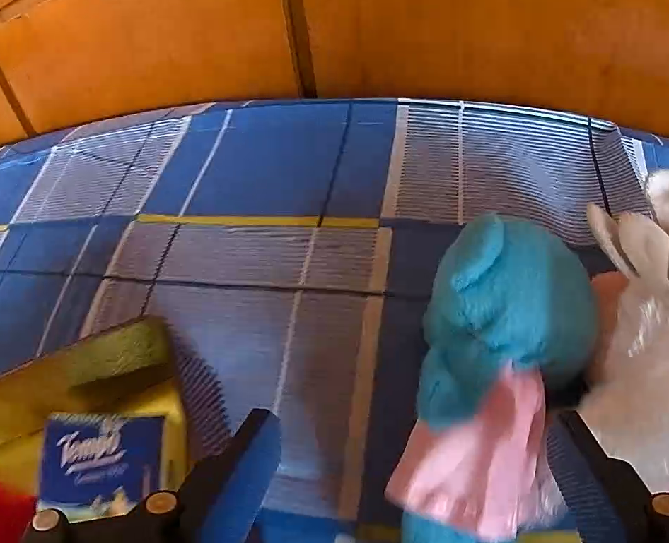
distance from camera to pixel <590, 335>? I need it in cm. 12.2 cm
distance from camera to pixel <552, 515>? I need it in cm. 12.5 cm
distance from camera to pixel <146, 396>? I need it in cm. 18.4 cm
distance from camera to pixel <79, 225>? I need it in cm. 29.0 cm
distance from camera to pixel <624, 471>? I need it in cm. 7.1 cm
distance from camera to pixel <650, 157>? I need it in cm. 23.4 cm
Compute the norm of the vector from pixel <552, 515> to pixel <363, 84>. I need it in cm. 32.9 cm
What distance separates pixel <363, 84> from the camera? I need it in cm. 33.7 cm
